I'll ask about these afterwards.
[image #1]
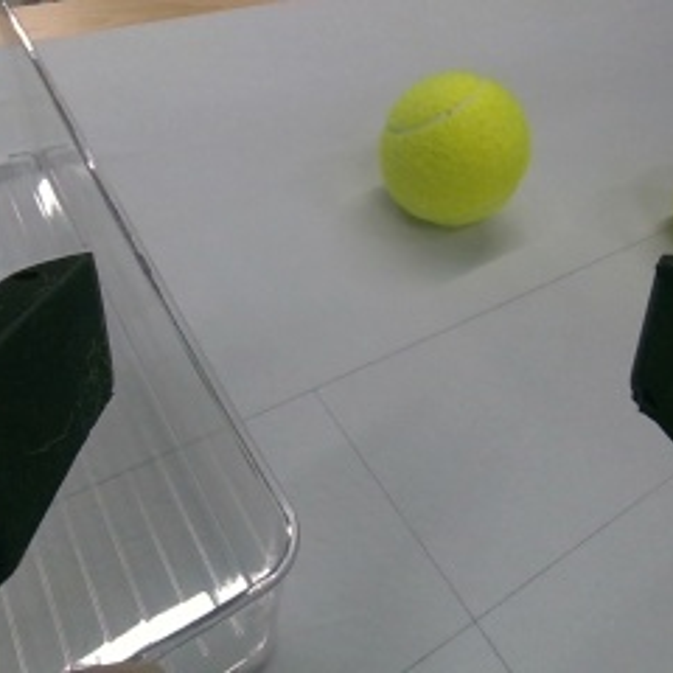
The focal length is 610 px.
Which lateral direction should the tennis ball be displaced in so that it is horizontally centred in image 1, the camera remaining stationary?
left
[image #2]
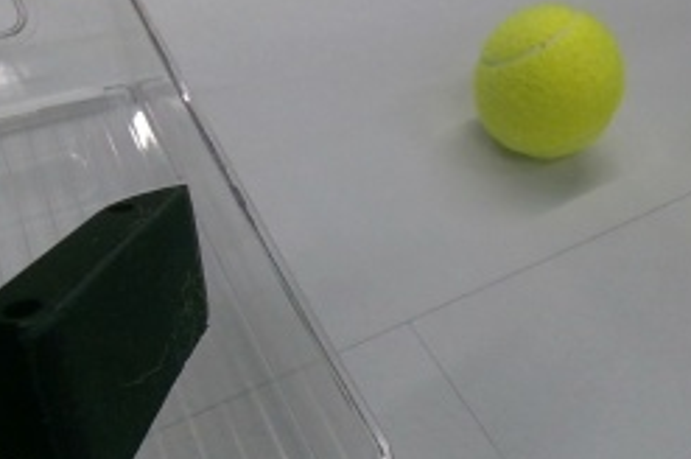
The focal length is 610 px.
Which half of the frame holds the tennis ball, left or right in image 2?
right
